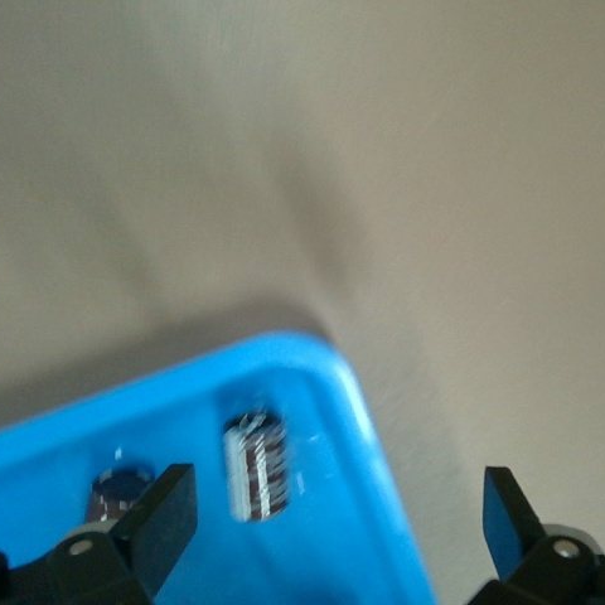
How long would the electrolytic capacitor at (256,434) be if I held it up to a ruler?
about 5.2 centimeters
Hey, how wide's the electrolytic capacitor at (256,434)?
about 2.9 centimeters
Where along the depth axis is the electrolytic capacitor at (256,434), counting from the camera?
about 23.9 centimeters
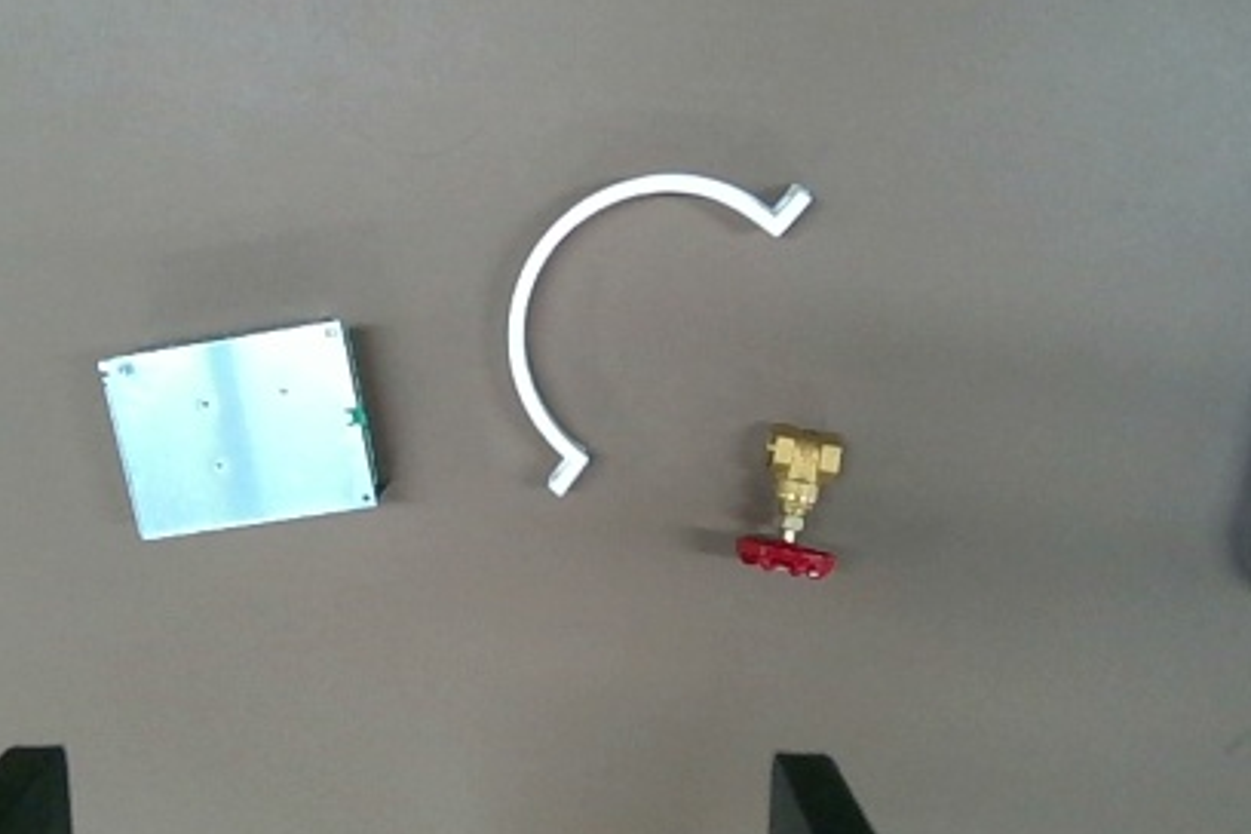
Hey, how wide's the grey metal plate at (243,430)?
about 13.1 centimeters
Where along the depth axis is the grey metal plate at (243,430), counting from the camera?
about 61.2 centimeters
